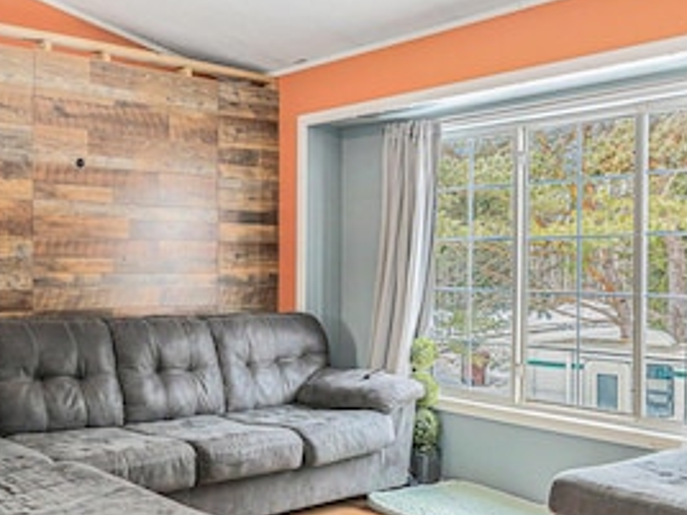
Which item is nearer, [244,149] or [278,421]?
[278,421]

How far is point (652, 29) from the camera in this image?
12.6 ft

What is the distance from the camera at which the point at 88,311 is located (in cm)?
439

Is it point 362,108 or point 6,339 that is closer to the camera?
point 6,339

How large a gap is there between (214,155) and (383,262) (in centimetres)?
126

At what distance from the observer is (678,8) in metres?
3.78

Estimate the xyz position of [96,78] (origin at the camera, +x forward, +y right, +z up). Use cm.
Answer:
(443, -142, 103)

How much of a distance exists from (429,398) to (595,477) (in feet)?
5.47

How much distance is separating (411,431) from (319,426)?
797mm

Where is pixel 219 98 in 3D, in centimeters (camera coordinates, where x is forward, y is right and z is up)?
(513, -82, 102)

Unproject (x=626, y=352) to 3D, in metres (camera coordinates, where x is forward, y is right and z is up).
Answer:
(4.40, 1.35, -0.48)

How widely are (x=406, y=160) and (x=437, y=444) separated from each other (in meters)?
1.71

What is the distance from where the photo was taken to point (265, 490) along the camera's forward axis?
394 cm

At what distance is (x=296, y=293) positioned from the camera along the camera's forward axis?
534 centimetres

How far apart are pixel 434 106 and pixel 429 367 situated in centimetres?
153

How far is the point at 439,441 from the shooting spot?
4.99m

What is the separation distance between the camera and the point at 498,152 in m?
4.92

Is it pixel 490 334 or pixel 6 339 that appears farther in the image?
pixel 490 334

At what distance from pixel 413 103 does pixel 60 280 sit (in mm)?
2213

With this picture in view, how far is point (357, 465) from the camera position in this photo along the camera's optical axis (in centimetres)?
441

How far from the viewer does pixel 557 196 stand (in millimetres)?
4694
